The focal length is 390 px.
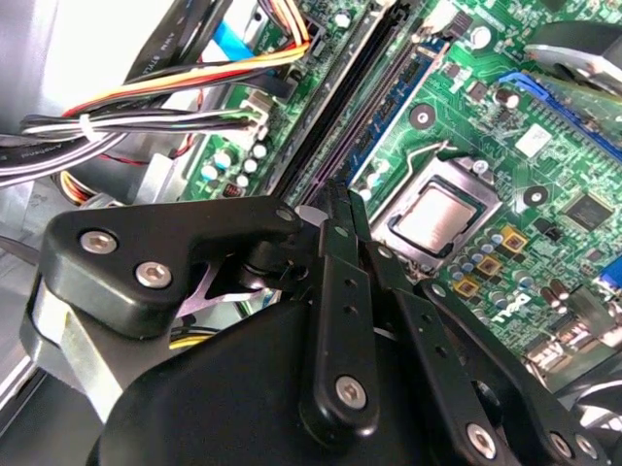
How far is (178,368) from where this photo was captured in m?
0.063

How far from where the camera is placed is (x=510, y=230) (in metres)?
0.203

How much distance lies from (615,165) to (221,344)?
20.9 cm

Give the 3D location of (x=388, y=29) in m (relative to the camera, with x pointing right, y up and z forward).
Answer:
(0.032, 0.081, 0.154)

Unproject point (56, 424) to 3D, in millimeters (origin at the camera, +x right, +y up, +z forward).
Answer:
(-136, -105, 204)

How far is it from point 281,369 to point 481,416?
4.0 cm

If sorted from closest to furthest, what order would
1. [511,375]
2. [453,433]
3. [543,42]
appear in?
[453,433]
[511,375]
[543,42]

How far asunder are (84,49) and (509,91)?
0.199 m

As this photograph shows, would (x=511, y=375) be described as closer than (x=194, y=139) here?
Yes

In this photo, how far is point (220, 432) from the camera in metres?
0.056

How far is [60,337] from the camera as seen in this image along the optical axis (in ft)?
0.250

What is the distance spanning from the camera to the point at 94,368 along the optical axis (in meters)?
0.068

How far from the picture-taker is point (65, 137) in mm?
132

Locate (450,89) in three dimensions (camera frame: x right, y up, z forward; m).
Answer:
(0.063, 0.063, 0.171)

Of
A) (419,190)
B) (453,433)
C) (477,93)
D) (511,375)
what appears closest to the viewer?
(453,433)

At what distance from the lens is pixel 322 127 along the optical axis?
0.178m

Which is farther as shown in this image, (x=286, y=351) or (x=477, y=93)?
(x=477, y=93)

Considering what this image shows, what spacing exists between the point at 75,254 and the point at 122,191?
0.543 ft

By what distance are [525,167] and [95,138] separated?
7.46 inches

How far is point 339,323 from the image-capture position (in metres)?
0.080

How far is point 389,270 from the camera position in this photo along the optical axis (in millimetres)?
124

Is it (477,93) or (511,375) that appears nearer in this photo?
(511,375)
